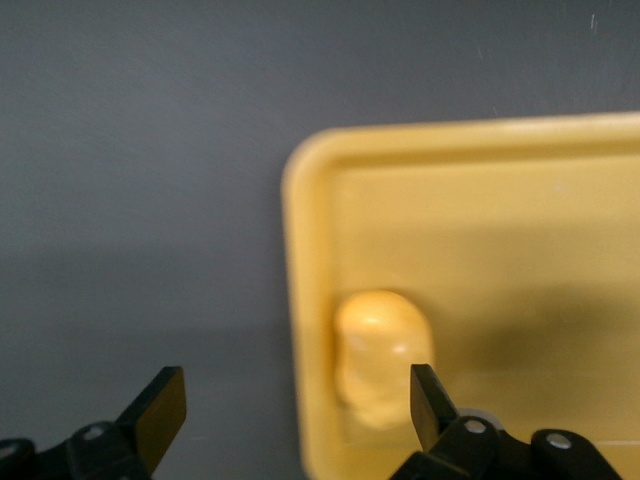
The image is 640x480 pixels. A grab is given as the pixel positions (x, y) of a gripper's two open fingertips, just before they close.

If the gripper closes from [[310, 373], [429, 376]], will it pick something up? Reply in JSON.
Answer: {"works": true}

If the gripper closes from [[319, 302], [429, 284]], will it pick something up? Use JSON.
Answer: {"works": false, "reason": "slips"}

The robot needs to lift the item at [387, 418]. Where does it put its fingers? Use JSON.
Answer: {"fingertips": [[323, 350], [443, 348]]}

